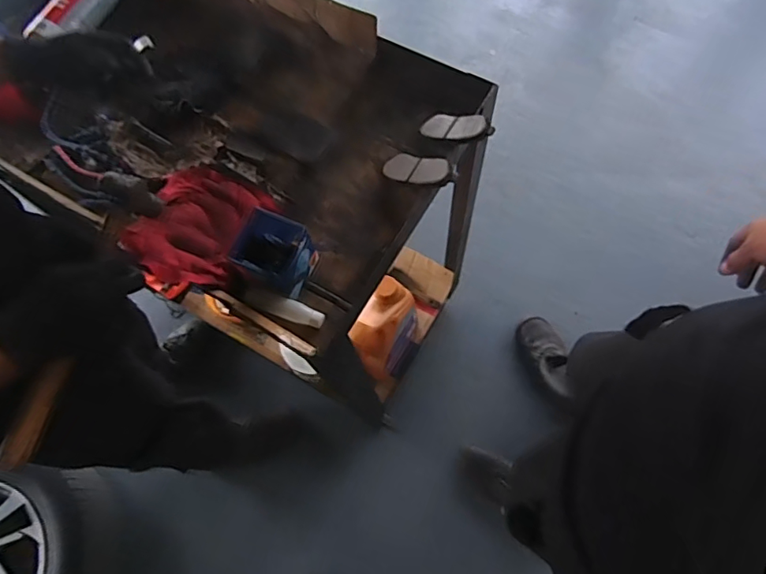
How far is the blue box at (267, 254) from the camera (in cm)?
63.3
